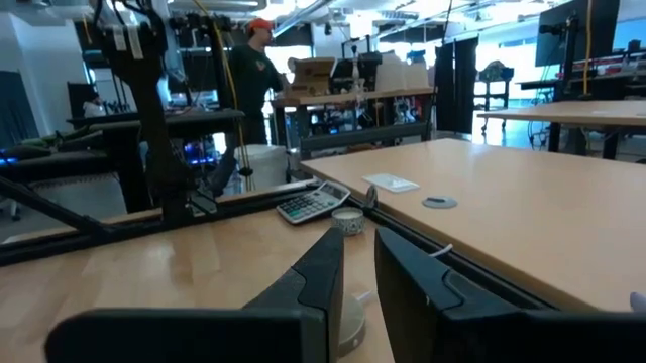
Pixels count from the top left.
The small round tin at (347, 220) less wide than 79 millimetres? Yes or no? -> Yes
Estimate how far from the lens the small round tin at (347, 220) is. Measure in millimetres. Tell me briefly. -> The small round tin at (347, 220) appears at a camera distance of 586 millimetres.
